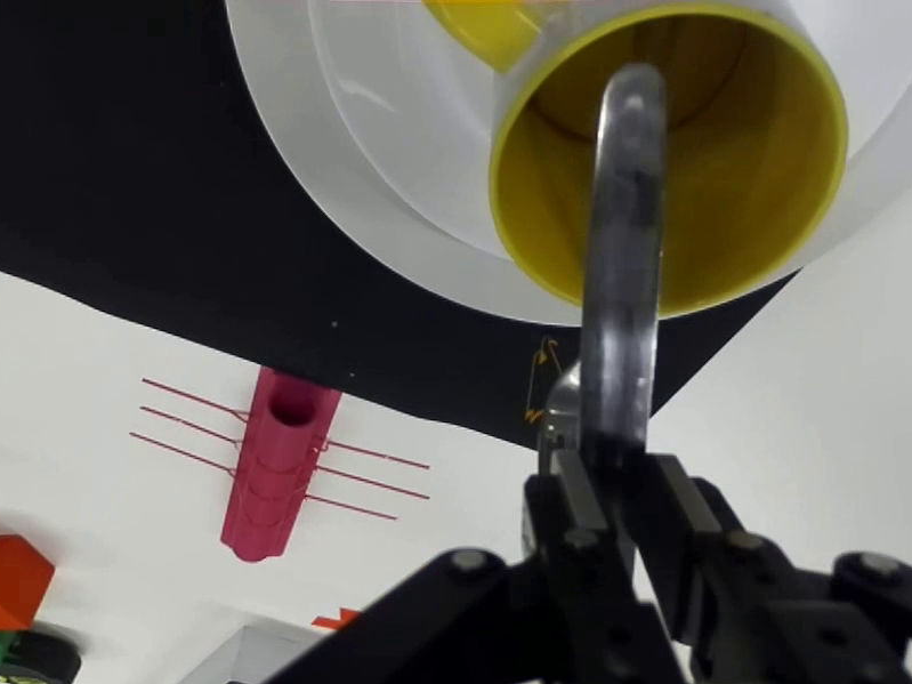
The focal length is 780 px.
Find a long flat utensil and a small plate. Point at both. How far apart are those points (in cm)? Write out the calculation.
Long flat utensil: at (624, 251), depth ≈ 15.8 cm
Small plate: at (396, 126), depth ≈ 27.2 cm
Difference across the image ≈ 8.7 cm
Depth difference = 27.2 - 15.8 = 11.4 cm
Total distance = √(difference across the image² + depth difference²) = √(8.7² + 11.4²) = 14.3 cm
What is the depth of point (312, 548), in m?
0.551
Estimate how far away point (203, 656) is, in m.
0.713
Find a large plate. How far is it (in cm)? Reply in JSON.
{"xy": [283, 80], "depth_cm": 26.3}
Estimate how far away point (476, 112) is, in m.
0.272
